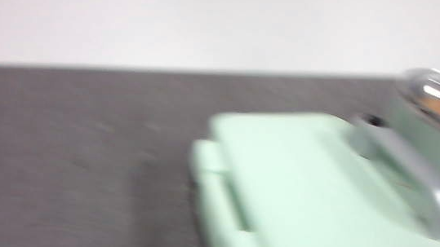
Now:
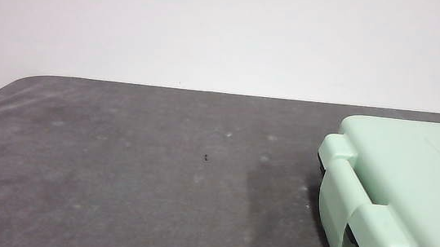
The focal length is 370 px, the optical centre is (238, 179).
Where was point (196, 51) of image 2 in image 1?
[57, 24]
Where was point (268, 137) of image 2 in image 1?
[149, 126]
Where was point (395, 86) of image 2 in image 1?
[275, 52]
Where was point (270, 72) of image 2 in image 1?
[147, 44]
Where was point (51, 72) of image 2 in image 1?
out of view
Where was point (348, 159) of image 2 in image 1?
[219, 173]
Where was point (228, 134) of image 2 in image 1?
[106, 128]
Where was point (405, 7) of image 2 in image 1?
out of view
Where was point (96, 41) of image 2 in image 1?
out of view
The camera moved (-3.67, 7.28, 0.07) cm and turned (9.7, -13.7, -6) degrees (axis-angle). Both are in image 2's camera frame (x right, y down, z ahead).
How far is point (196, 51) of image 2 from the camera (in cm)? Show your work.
Match in image 1: (57, 24)
Lens distortion: small
Corrected for the turn = (57, 24) rotated by (-9.7, 13.7, 6) degrees = (175, 91)
Disparity in y = 91 - 51 = 40 px
Pixels from centre = 91 - 179 = -88 px
Depth = (focal length · move down - pixels from centre · move ahead) / disparity = (370 · 7.28 - (-88) · 0.07) / 40 = (2693.6 - (-6.16)) / 40 = 2699.76 / 40 = 67.5 cm
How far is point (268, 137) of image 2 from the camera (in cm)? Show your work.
Match in image 1: (149, 126)
Lens distortion: small
Corrected for the turn = (149, 126) rotated by (-9.7, 13.7, 6) degrees = (242, 186)
Disparity in y = 186 - 137 = 49 px
Pixels from centre = 186 - 179 = 7 px
Depth = (focal length · move down - pixels from centre · move ahead) / disparity = (370 · 7.28 - 7 · 0.07) / 49 = (2693.6 - 0.49) / 49 = 2693.11 / 49 = 55.0 cm
